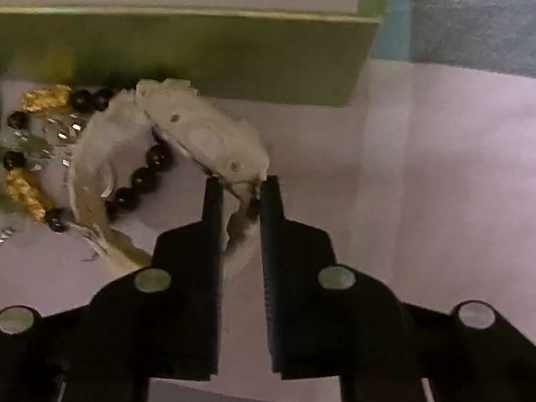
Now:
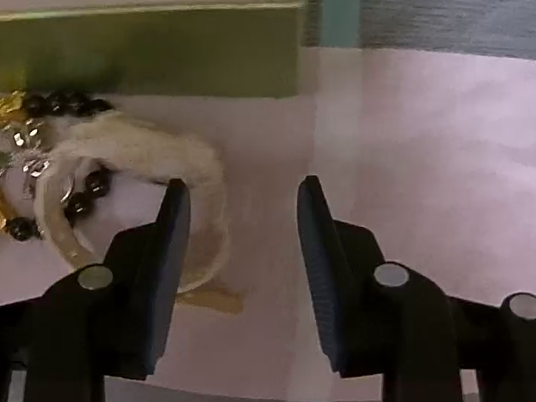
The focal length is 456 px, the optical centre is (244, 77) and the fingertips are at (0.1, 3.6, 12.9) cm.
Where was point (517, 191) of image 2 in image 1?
out of view
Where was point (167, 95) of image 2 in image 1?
[219, 97]
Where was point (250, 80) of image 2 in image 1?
[308, 88]
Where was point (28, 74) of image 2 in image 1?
[76, 68]
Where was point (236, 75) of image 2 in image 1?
[295, 83]
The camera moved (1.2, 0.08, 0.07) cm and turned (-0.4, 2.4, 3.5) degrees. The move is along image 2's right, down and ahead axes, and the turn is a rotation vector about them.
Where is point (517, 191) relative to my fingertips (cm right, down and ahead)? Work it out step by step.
Same point in image 1: out of view, so can't triangulate
Depth by eye ≈ 14.1 cm
Right of the camera ≈ 10.0 cm
Down from the camera ≈ 4.2 cm
Offset = (right, down, depth) - fingertips = (10.0, 4.2, 14.1) - (0.1, 3.6, 12.9) = (9.9, 0.6, 1.2) cm
Between the fingers? no
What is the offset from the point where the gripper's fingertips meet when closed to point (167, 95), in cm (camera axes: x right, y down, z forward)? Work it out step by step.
Same point in image 1: (219, 97)
Lens distortion: small
Without the rotation = (219, 97) rotated by (0.4, -2.4, -3.5) degrees = (201, 96)
Shift in x = 201 - 167 = 34 px
Pixels from centre = 201 - 244 = -43 px
Depth = (focal length * move right - pixels from centre * move ahead) / shift = (456 * 1.2 - (-43) * 0.07) / 34 = (547.2 - (-3.01)) / 34 = 550.21 / 34 = 16.2 cm
Right of the camera = (x - centre x) * depth / focal length = (167 - 244) * 16.2 / 456 = -2.7 cm
Down from the camera = (y - centre y) * depth / focal length = (95 - 77) * 16.2 / 456 = 0.6 cm
Offset = (right, down, depth) - fingertips = (-2.7, 0.6, 16.2) - (0.1, 3.6, 12.9) = (-2.8, -3.0, 3.3) cm
Between the fingers? no
